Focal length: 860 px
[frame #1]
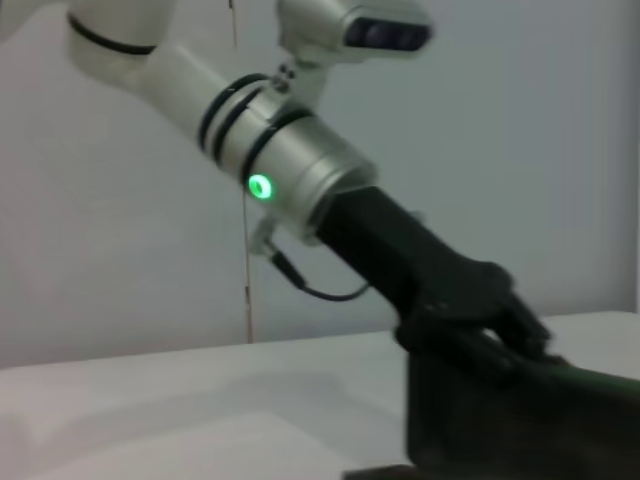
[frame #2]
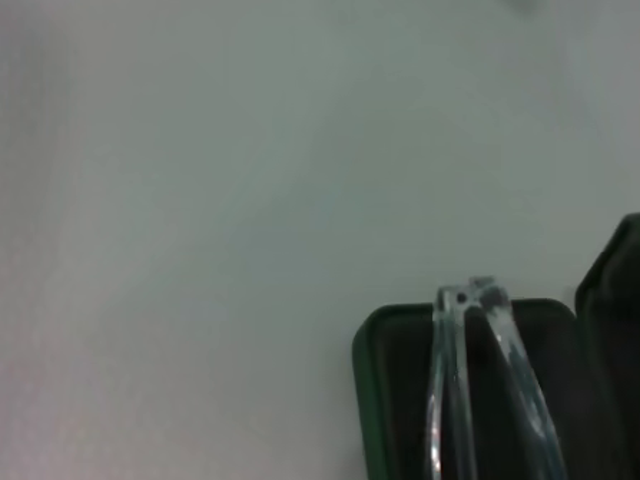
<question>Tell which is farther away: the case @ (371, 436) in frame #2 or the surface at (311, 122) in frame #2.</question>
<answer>The farther one is the surface at (311, 122) in frame #2.</answer>
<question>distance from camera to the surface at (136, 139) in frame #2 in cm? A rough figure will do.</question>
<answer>24 cm or so.</answer>
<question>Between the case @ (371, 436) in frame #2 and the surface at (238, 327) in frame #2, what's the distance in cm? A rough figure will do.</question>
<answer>roughly 4 cm</answer>
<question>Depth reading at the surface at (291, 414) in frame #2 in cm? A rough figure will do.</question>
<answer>Roughly 22 cm from the viewpoint.</answer>
